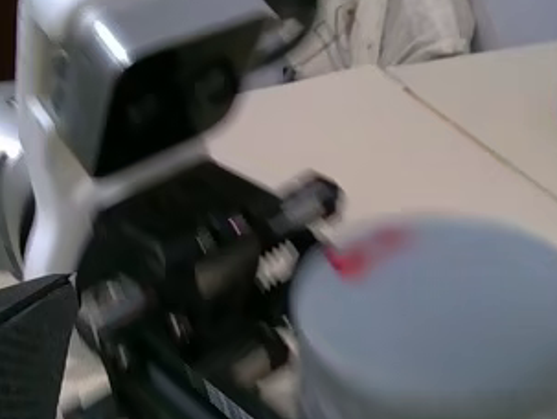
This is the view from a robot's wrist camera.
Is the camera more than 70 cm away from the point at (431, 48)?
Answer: yes
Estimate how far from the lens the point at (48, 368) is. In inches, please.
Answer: 3.5 in
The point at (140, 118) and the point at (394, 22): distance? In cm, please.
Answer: 114.8 cm
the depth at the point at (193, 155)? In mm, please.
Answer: 185 mm
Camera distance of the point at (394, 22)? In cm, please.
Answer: 123.3 cm
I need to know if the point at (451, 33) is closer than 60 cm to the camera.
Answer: no
